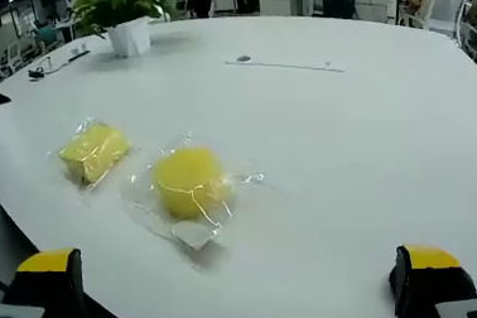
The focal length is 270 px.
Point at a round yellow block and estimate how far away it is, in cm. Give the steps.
Pixel: (191, 181)
Edge pixels: (160, 194), (222, 169)
Apparent size = √((222 − 160)² + (194 − 169)²) = 67 px
Actual size ≈ 7.2 cm
Distance from the camera = focal length × actual size / apparent size = 270 × 7.2 / 67 = 29.0 cm
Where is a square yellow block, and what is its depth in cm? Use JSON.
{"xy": [95, 149], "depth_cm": 33.8}
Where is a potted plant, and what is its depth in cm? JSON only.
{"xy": [117, 4], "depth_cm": 68.4}
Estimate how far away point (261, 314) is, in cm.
18.3
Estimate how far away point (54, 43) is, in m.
4.541
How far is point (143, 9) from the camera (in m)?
0.752
